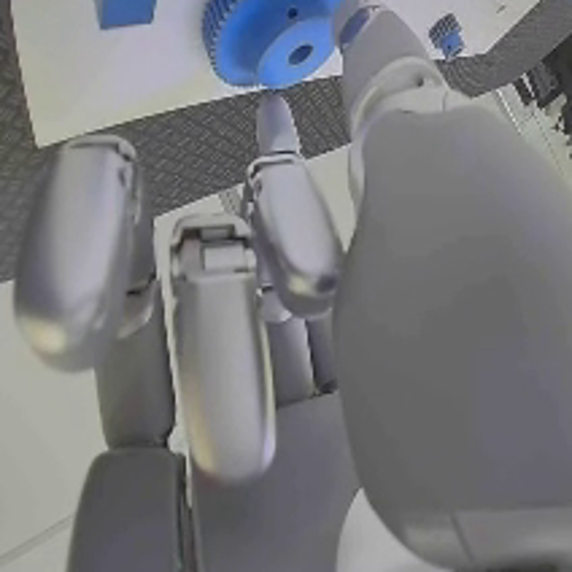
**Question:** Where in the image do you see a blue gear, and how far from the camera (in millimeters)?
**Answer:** (281, 12), 105 millimetres

